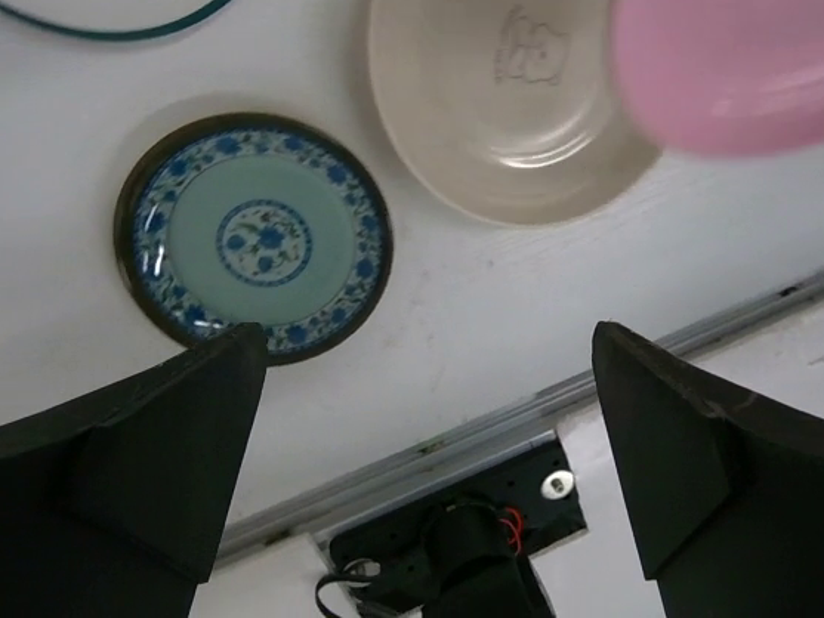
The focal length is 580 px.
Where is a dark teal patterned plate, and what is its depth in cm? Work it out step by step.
Location: (252, 219)
Edge pixels: (119, 205), (389, 265)
Apparent size = sqrt((389 - 119)**2 + (265 - 205)**2) = 277 px
Actual size ~ 14.8 cm
Depth = focal length * actual size / apparent size = 580 * 14.8 / 277 = 31.0 cm
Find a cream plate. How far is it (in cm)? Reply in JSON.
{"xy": [488, 19], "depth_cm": 31.7}
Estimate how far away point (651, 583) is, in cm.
10.7
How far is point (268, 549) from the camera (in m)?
0.427
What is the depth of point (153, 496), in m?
0.093
